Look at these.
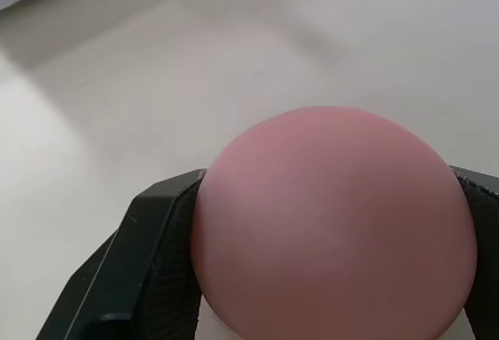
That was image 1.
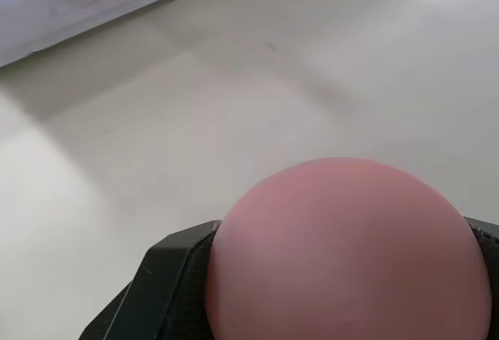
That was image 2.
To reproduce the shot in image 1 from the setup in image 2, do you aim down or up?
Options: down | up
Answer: down
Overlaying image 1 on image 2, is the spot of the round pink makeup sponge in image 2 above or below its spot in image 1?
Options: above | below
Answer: below
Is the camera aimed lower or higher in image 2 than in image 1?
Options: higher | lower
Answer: higher
